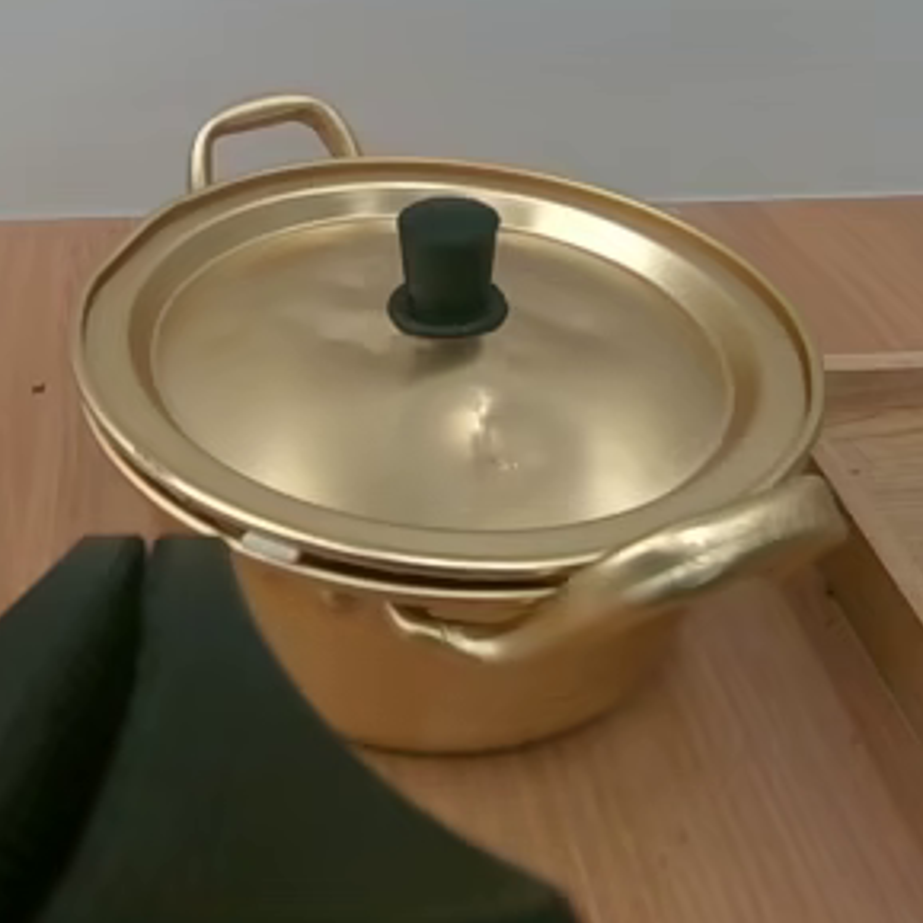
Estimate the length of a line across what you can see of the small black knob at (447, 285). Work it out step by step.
Physical span ≈ 3.2 cm
Endpoints: (447, 196), (447, 340)
Apparent span = 340 − 196 = 144 px
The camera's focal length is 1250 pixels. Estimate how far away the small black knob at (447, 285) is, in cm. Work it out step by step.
Distance from the camera = focal length × physical span ÷ apparent span = 1250 × 3.2 ÷ 144 = 27.8 cm
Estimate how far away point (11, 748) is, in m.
0.077
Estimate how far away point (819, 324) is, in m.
0.425
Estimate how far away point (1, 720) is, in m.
0.080
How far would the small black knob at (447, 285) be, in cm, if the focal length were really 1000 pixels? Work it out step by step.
Distance from the camera = focal length × physical span ÷ apparent span = 1000 × 3.2 ÷ 144 = 22.2 cm
